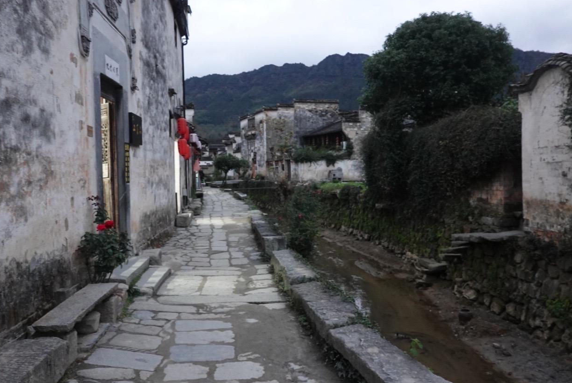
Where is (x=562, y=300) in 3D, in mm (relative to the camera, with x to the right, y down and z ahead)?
(4280, 1687, 6565)

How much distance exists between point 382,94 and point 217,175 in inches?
1189

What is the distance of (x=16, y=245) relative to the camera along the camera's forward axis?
11.2 ft

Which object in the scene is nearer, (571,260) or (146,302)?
(146,302)

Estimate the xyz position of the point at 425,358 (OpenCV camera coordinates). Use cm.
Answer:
(228, 273, 682)

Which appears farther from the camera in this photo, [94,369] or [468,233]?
[468,233]

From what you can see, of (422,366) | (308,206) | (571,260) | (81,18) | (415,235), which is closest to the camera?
(422,366)

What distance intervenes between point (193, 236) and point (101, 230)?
548 centimetres

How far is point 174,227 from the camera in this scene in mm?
11126

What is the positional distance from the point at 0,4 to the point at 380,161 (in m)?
11.2

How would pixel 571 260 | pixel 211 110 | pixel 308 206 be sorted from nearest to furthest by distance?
1. pixel 571 260
2. pixel 308 206
3. pixel 211 110

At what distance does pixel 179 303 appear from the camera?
512 centimetres

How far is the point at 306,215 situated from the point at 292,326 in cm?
444

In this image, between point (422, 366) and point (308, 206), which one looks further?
point (308, 206)

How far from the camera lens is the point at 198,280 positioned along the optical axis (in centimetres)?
636

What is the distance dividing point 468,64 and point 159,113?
32.0 ft

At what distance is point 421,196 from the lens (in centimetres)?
1147

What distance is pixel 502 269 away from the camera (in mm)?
8251

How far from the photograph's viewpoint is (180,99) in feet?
47.9

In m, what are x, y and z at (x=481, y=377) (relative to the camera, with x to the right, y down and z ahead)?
(2.93, 2.79, 6.31)

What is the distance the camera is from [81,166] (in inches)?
192

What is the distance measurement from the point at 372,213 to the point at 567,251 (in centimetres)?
856

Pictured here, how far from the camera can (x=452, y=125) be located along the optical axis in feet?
34.0
